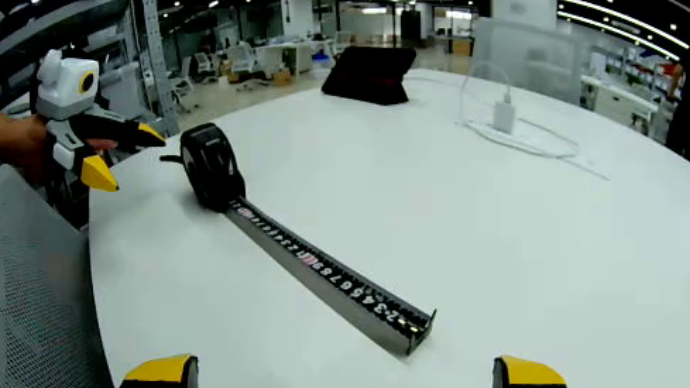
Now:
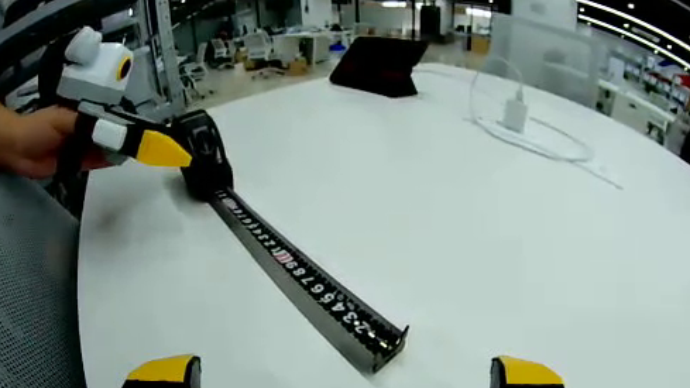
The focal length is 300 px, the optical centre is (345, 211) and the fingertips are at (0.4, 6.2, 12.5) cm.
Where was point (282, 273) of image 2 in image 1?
[310, 273]
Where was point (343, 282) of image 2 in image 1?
[369, 278]
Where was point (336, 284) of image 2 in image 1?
[363, 280]
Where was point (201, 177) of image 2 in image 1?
[214, 188]
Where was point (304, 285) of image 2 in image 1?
[333, 283]
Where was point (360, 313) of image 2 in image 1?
[389, 304]
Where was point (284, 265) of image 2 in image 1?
[311, 267]
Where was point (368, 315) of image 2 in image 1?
[397, 304]
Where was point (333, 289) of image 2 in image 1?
[361, 285]
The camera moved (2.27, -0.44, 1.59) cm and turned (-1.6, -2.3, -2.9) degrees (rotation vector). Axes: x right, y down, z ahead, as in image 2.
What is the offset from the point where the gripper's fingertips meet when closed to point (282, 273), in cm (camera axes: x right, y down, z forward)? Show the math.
In image 1: (310, 273)
Lens distortion: small
With the camera's turn undone = (310, 273) rotated by (1.6, 2.3, 2.9) degrees = (319, 263)
Parallax in x = 319 - 282 = 37 px
Pixels from centre = 319 - 345 = -26 px
Depth = (focal length * move right - pixels from centre * move ahead) / parallax = (300 * 2.27 - (-26) * 1.59) / 37 = (681 - (-41.34)) / 37 = 722.34 / 37 = 19.5 cm
Right of the camera = (x - centre x) * depth / focal length = (282 - 345) * 19.5 / 300 = -4.1 cm
Down from the camera = (y - centre y) * depth / focal length = (273 - 211) * 19.5 / 300 = 4.0 cm
Offset = (right, down, depth) - fingertips = (-4.1, 4.0, 19.5) - (0.4, 6.2, 12.5) = (-4.5, -2.2, 7.0) cm
Between the fingers? no
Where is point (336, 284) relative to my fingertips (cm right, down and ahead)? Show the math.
In image 1: (363, 280)
Lens distortion: small
With the camera's turn undone = (363, 280) rotated by (1.6, 2.3, 2.9) degrees = (372, 273)
Parallax in x = 372 - 336 = 36 px
Pixels from centre = 372 - 345 = 27 px
Depth = (focal length * move right - pixels from centre * move ahead) / parallax = (300 * 2.27 - 27 * 1.59) / 36 = (681 - 42.93) / 36 = 638.07 / 36 = 17.7 cm
Right of the camera = (x - centre x) * depth / focal length = (336 - 345) * 17.7 / 300 = -0.5 cm
Down from the camera = (y - centre y) * depth / focal length = (284 - 211) * 17.7 / 300 = 4.3 cm
Offset = (right, down, depth) - fingertips = (-0.5, 4.3, 17.7) - (0.4, 6.2, 12.5) = (-0.9, -1.9, 5.2) cm
Between the fingers? no
